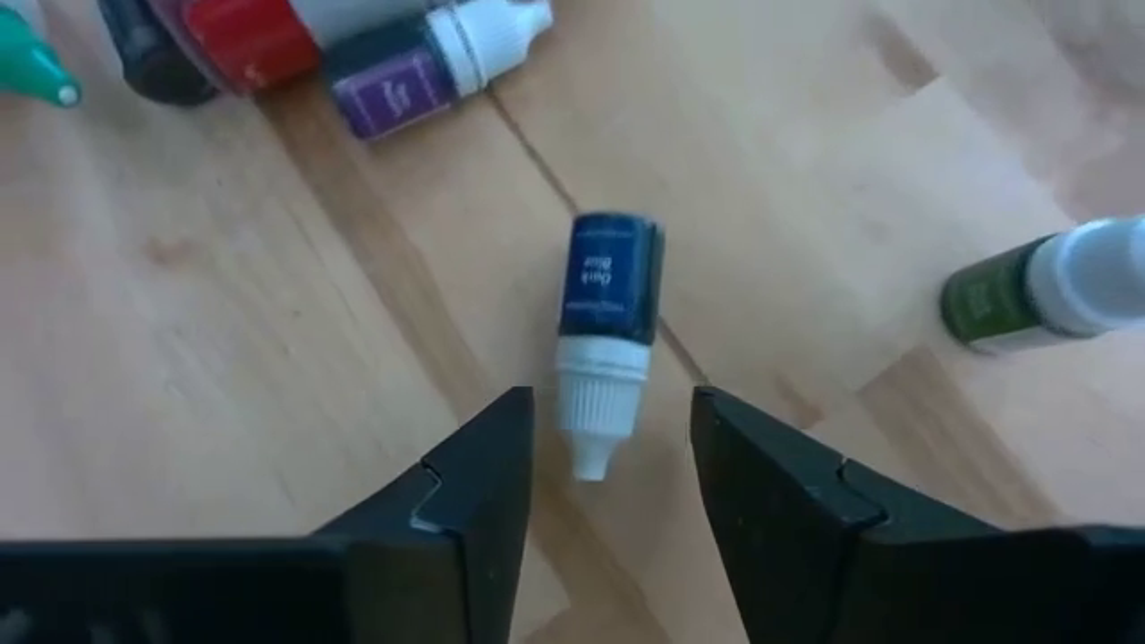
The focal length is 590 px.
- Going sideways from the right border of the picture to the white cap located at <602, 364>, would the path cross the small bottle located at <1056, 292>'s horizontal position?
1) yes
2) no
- 1
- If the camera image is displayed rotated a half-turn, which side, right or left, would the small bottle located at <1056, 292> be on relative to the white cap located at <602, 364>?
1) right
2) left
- 2
